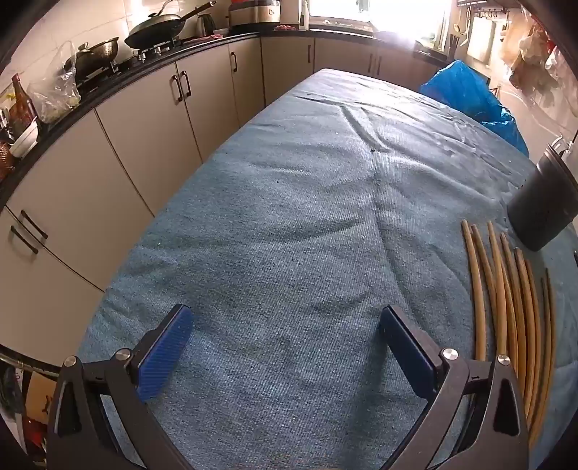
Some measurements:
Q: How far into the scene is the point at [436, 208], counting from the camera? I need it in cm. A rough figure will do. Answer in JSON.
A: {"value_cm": 16}
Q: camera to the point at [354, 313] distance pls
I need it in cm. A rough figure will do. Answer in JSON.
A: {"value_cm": 11}
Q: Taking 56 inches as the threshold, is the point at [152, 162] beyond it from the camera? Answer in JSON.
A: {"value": false}
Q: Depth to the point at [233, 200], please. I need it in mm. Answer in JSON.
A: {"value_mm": 153}
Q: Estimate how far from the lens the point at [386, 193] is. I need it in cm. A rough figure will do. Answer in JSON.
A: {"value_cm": 16}
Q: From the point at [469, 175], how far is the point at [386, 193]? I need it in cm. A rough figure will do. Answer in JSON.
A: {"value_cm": 14}
